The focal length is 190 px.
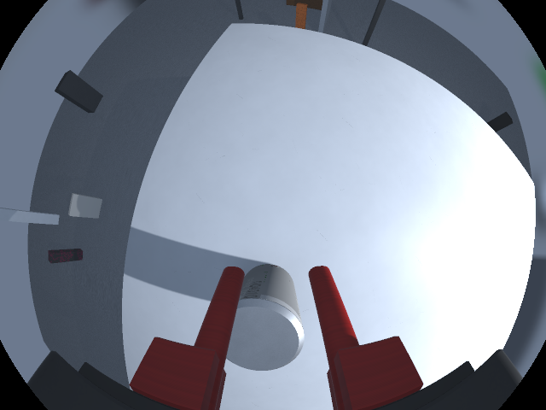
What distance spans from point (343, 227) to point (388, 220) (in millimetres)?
70

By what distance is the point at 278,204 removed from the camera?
0.237m

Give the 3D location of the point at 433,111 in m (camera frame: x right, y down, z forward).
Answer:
(0.313, -0.182, 0.242)

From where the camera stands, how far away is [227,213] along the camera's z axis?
23.8 centimetres

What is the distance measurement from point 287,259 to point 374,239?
0.120 metres

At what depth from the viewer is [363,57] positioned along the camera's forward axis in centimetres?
25.9

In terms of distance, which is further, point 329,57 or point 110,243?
point 110,243

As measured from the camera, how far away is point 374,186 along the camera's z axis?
0.765ft

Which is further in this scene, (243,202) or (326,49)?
(326,49)

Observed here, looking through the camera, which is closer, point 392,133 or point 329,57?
point 392,133

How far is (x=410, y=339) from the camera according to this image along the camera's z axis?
0.664 feet

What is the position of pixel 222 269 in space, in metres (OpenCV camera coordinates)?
(-0.066, 0.084, 0.231)

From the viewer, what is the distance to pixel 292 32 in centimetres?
27.2

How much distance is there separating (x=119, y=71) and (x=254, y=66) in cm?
271.6

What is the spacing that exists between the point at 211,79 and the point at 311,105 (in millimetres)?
177

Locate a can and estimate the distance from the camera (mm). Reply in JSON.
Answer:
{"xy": [266, 321], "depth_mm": 106}

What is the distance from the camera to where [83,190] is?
1264 millimetres

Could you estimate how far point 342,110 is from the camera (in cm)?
24.7
